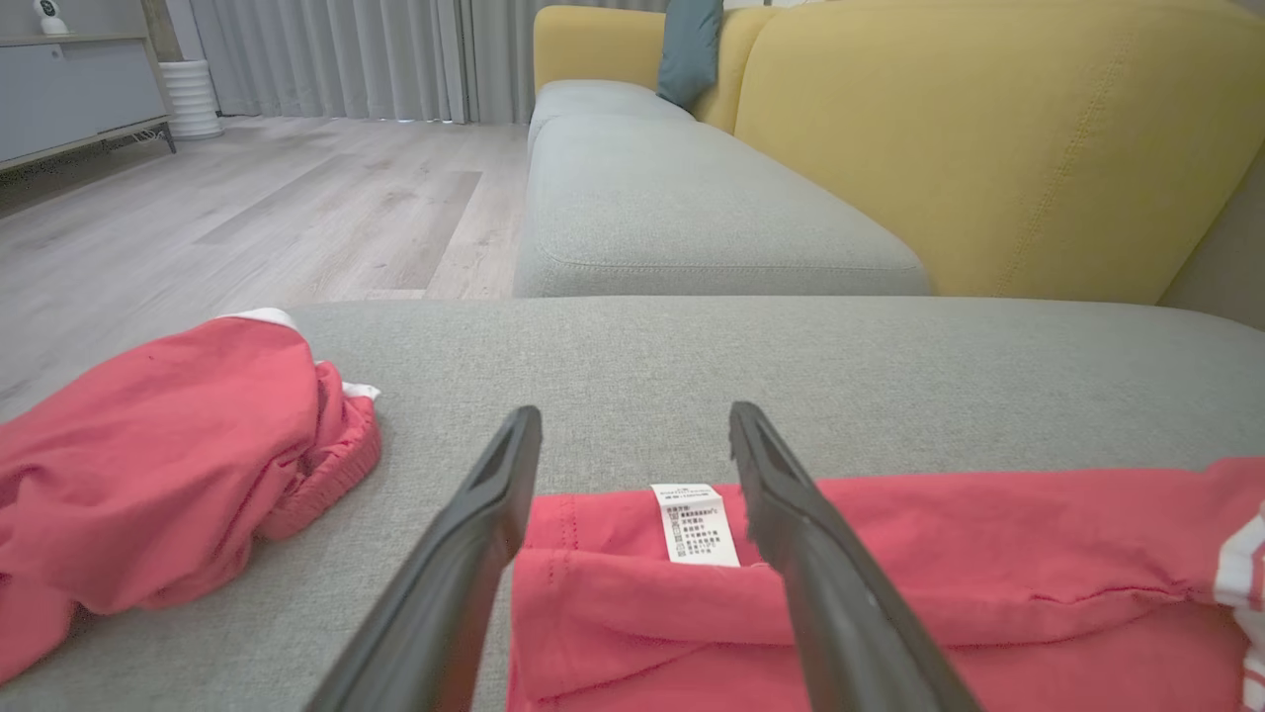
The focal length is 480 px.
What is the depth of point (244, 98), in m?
3.000
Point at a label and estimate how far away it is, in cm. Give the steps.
Pixel: (695, 525)
Opposite edges: (664, 533), (726, 517)
Size in pixels = √((726 - 664)² + (533 - 517)²) = 64 px
Physical size ≈ 2.5 cm
Distance = focal length × physical size / size in pixels = 480 × 2.5 / 64 = 18.8 cm
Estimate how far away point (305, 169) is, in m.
2.067
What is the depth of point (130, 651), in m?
0.161
